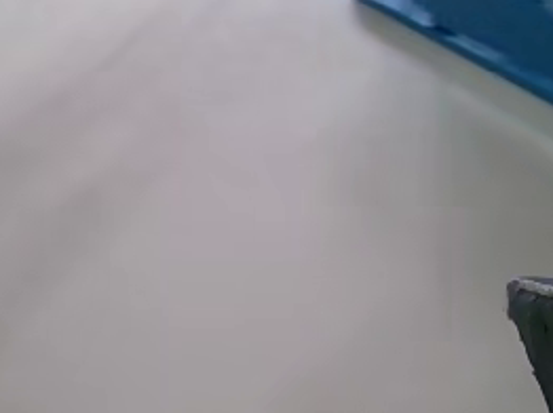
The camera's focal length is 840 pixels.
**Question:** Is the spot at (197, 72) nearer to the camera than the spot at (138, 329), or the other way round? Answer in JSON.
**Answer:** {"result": "spot at (138, 329)"}

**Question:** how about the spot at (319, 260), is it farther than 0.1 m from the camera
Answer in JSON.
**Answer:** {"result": true}

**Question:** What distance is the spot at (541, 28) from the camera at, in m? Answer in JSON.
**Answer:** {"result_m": 0.227}

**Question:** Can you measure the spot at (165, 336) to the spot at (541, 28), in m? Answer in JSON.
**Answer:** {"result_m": 0.128}

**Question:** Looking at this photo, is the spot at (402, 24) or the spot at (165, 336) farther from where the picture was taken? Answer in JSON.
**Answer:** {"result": "spot at (402, 24)"}

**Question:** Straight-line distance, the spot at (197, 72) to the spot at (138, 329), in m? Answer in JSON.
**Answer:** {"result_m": 0.111}

